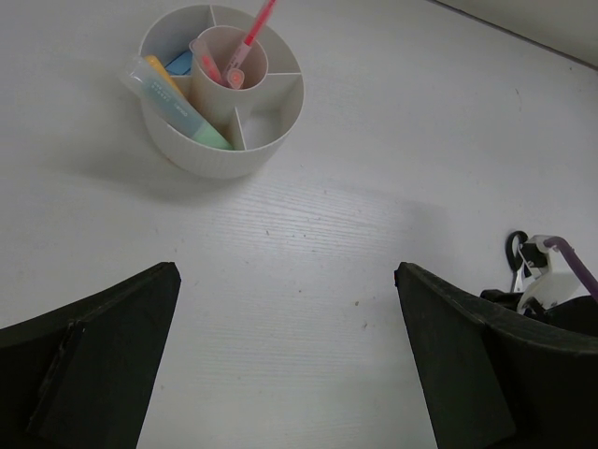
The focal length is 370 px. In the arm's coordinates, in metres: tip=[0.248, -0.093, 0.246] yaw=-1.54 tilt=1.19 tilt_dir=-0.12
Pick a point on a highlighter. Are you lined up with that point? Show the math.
Highlighter: pixel (146, 83)
Spot straight below the gripper: (214, 308)
Gap right in the image: about -0.074 m
Gap up in the image: about 0.151 m
Image right, in the arm's axes = (cos(yaw), sin(yaw)) = (cos(-1.54), sin(-1.54)) = (0.031, -1.000)
Image up, in the arm's axes = (-sin(yaw), cos(yaw)) = (1.000, 0.031)
Move = gap right * image right + gap up * image up = -0.074 * (0.031, -1.000) + 0.151 * (1.000, 0.031) = (0.149, 0.079) m
Goal = tip + move = (0.248, -0.093) + (0.149, 0.079) = (0.397, -0.014) m
Distance to move = sqrt(0.149^2 + 0.079^2) = 0.169 m
Lined up (within 0.02 m)? 0.169 >= 0.02, so no
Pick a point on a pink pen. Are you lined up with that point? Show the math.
Pink pen: pixel (260, 23)
Spot straight below the gripper: (214, 308)
Gap right in the image: about 0.007 m
Gap up in the image: about 0.220 m
Image right, in the arm's axes = (cos(yaw), sin(yaw)) = (cos(-1.54), sin(-1.54)) = (0.031, -1.000)
Image up, in the arm's axes = (-sin(yaw), cos(yaw)) = (1.000, 0.031)
Move = gap right * image right + gap up * image up = 0.007 * (0.031, -1.000) + 0.220 * (1.000, 0.031) = (0.220, 0.000) m
Goal = tip + move = (0.248, -0.093) + (0.220, 0.000) = (0.468, -0.093) m
Distance to move = sqrt(0.220^2 + 0.000^2) = 0.220 m
Lined up (within 0.02 m)? 0.220 >= 0.02, so no
